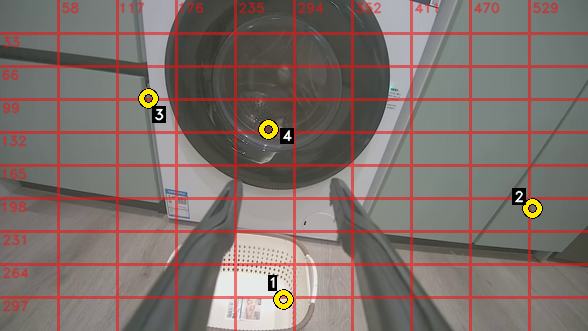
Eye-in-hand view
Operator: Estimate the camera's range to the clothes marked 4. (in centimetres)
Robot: 60.7
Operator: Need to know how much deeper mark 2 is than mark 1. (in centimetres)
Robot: 12.4
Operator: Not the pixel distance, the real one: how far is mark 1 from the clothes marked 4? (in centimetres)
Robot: 44.9
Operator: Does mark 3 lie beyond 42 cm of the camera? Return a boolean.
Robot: true
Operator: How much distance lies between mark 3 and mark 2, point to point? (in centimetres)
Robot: 120.9
